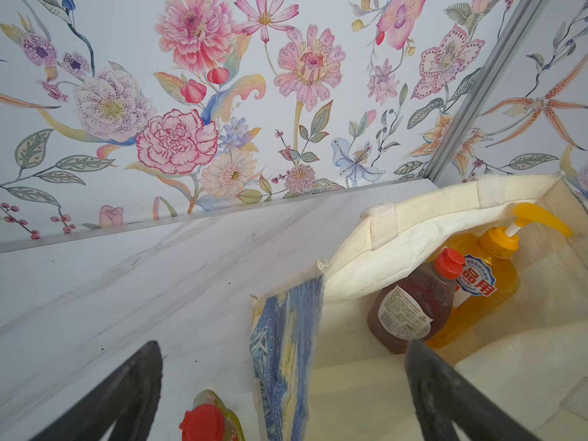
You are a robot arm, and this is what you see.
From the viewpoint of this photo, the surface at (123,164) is 46 cm away.
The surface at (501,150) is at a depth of 66 cm.
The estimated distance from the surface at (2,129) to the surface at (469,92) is 99 cm.
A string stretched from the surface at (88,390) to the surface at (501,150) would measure 96 cm.
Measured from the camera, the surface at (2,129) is 36 cm away.
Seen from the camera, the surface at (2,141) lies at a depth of 37 cm.
